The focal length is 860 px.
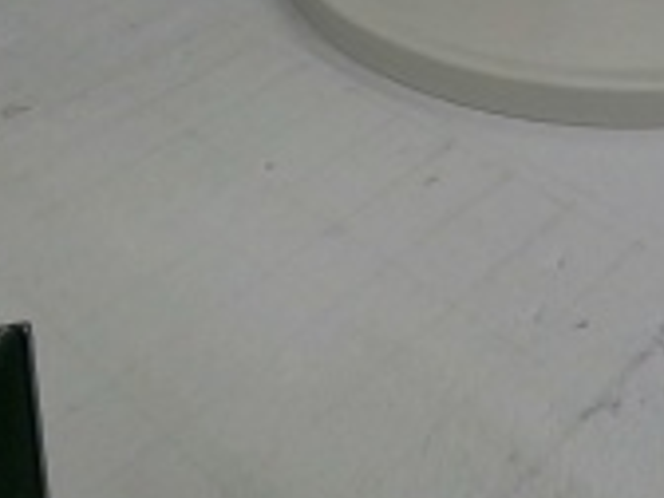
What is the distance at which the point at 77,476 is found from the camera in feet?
0.558

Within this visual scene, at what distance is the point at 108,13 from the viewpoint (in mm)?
303

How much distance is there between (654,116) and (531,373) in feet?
0.329

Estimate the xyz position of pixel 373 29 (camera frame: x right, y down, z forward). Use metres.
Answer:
(0.012, -0.066, 0.272)

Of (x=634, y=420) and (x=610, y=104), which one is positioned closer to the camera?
(x=634, y=420)

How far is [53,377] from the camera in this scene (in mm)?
188

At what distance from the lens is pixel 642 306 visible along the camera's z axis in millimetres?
206

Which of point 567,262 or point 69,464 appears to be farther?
point 567,262

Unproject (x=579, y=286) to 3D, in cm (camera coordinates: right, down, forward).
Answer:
(5.9, 1.0, 21.1)

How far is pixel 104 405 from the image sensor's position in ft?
0.600

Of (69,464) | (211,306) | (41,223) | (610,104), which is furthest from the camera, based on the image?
(610,104)

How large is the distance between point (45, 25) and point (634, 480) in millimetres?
236

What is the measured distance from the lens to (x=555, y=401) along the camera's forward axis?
18.6 centimetres

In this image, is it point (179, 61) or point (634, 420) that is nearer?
point (634, 420)

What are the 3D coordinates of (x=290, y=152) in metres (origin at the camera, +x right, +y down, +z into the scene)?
(-0.012, -0.027, 0.247)

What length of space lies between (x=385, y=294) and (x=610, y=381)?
0.179ft

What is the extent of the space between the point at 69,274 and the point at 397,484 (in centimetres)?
9.8

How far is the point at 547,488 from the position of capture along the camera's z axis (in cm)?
17.1

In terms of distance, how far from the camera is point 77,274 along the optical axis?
0.212 meters

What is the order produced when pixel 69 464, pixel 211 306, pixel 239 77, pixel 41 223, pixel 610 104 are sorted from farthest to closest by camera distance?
1. pixel 239 77
2. pixel 610 104
3. pixel 41 223
4. pixel 211 306
5. pixel 69 464

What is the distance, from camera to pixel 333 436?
0.586 ft

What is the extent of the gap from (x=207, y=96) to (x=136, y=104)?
22mm

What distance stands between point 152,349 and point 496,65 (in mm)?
132
